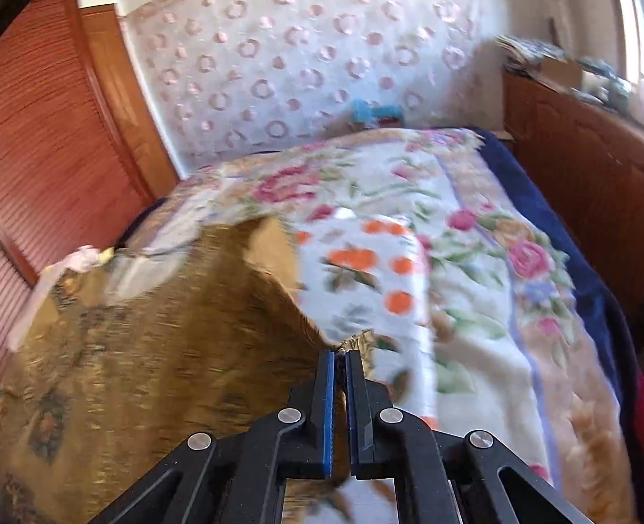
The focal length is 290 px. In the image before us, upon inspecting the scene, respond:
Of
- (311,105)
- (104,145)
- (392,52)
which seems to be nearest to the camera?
(104,145)

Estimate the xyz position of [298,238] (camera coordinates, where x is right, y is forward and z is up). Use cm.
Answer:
(-2.2, 27.3, 2.2)

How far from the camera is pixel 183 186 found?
48.69 inches

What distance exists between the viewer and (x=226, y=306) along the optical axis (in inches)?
8.90

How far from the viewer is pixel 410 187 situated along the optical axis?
2.577ft

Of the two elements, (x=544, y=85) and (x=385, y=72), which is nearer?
(x=544, y=85)

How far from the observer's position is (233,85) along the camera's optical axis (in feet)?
5.365

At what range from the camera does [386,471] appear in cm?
5.8

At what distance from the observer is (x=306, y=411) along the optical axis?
0.254 ft

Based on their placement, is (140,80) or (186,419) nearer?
(186,419)

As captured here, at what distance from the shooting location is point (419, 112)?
1.619 metres

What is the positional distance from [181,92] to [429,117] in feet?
5.593

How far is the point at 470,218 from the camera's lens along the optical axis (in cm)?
63.7

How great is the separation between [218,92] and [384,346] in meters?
2.075

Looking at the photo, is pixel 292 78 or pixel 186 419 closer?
pixel 186 419

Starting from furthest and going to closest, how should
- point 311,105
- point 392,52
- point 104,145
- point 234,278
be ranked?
point 311,105 > point 392,52 > point 104,145 > point 234,278

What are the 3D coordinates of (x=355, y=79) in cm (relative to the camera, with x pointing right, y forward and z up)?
(19.1, 156.8, 115.5)

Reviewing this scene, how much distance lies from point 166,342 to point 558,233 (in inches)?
31.35

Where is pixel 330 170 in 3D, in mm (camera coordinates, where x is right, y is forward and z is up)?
(29, 990, 322)

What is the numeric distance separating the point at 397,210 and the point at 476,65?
147.4cm

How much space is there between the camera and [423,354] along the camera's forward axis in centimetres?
16.4

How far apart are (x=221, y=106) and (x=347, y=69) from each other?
876 millimetres

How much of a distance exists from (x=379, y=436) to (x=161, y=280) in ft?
0.967
